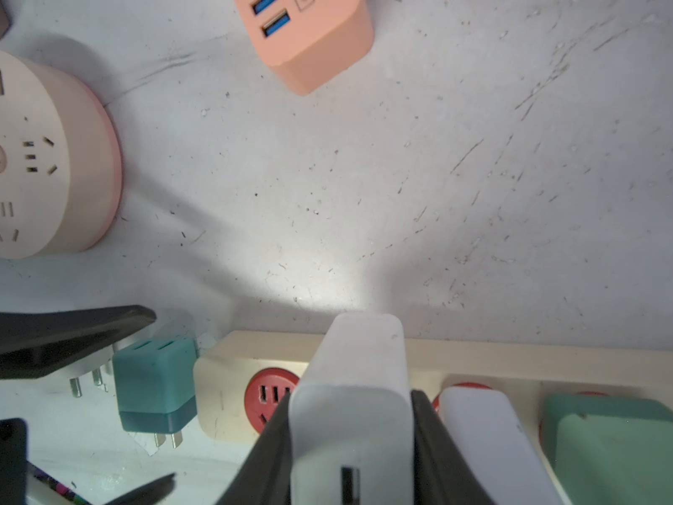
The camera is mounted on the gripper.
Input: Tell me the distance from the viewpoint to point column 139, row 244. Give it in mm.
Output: Maybe 187 mm.
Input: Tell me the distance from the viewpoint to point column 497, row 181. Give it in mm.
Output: Maybe 131 mm.
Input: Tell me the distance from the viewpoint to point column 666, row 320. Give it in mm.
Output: Maybe 122 mm.
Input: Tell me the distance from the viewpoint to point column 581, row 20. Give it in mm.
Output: Maybe 114 mm.
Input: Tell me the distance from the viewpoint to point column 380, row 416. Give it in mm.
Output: Maybe 71 mm.
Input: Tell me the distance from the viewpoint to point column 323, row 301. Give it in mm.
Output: Maybe 161 mm.
